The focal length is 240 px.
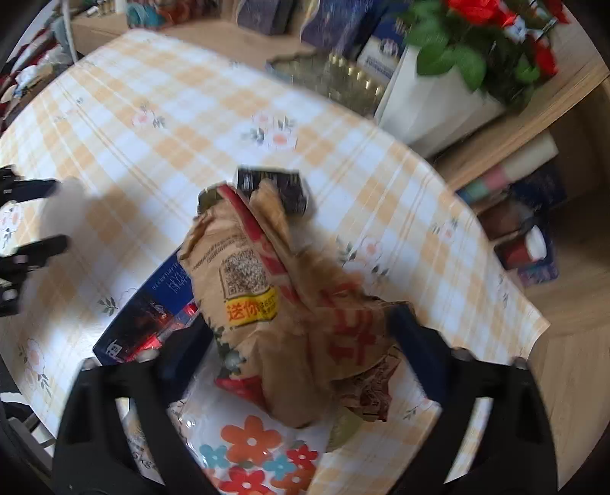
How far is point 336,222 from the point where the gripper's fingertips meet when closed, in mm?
130

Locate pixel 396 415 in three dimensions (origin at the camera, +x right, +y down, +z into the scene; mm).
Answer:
(100, 188, 193)

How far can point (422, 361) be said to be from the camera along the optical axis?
72 mm

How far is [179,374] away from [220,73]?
1.205ft

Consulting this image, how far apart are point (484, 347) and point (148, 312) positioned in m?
0.43

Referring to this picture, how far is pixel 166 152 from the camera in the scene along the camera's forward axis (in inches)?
8.02

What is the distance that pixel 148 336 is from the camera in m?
0.13

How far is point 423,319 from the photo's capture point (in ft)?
0.78

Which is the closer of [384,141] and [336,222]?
[336,222]

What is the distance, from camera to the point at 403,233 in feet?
0.87

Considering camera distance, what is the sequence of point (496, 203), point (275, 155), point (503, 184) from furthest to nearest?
point (496, 203) → point (503, 184) → point (275, 155)

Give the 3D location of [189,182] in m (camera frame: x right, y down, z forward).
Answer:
(-0.113, -0.060, 0.203)

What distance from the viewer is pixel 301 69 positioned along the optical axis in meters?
0.36

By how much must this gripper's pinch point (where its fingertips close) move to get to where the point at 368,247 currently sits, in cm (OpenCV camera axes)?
(6.5, -3.3, 11.4)

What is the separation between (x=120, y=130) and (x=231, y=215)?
0.24 meters

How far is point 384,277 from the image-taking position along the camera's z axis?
0.785ft

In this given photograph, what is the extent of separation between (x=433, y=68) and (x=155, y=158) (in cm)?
29.0

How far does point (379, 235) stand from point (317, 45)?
48.4 centimetres

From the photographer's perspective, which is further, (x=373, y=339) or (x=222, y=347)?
(x=373, y=339)

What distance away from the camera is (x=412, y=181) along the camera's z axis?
29.8 centimetres

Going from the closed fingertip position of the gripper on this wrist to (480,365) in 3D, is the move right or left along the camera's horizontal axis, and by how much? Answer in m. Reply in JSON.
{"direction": "right", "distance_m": 0.061}

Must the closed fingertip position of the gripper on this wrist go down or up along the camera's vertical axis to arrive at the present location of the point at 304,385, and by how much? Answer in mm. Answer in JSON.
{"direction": "down", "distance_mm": 19}

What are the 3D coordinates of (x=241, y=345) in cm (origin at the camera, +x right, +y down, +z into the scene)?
(-2.3, 3.6, 7.5)

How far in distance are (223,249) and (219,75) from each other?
12.15 inches

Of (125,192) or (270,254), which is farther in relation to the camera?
(125,192)

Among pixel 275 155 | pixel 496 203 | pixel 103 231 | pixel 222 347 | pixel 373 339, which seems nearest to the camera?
pixel 222 347

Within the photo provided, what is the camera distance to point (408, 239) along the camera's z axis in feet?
0.87
